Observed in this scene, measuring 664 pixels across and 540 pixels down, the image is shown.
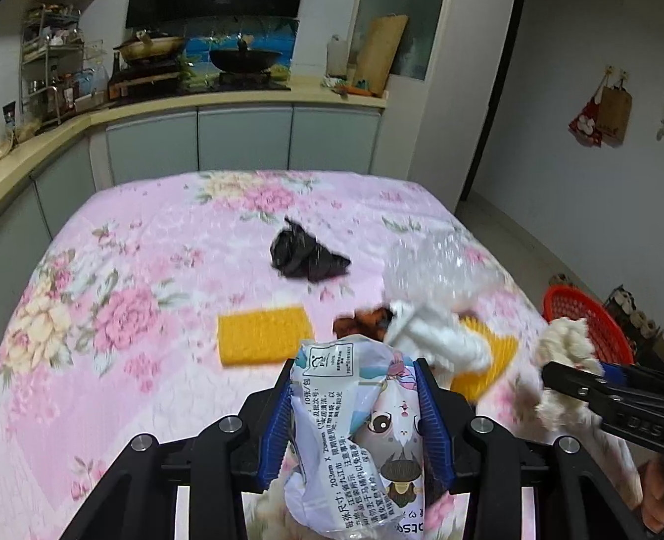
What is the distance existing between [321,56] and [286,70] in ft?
0.699

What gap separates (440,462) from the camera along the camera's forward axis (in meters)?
0.063

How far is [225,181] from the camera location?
18.54 inches

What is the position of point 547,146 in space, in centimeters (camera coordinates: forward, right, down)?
(165.9, 152.2, -93.0)

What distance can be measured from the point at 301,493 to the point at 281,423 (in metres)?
0.026

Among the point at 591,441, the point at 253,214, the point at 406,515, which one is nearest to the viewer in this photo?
the point at 406,515

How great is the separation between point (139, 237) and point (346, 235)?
0.905ft

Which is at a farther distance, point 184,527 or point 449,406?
point 184,527

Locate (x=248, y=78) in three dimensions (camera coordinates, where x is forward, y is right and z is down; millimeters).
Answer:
(1137, -383, -858)

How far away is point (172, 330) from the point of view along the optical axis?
244mm

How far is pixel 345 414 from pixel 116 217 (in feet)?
1.439

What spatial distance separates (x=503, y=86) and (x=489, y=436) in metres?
2.699

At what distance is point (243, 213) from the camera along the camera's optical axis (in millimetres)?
407

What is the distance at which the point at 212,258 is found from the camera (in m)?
0.328

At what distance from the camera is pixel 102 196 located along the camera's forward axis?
40.0 centimetres

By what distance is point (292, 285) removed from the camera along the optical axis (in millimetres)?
312

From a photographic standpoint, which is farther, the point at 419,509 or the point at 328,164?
the point at 328,164

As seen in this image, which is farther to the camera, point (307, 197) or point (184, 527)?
point (307, 197)

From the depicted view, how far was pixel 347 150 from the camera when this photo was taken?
1244 mm

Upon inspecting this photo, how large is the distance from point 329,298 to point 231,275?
0.352 feet

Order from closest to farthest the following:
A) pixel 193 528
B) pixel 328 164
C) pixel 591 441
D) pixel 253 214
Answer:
pixel 193 528, pixel 591 441, pixel 253 214, pixel 328 164

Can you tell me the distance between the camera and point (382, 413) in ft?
0.290

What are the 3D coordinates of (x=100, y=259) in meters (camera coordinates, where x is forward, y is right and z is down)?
(0.296, -0.285, -0.019)
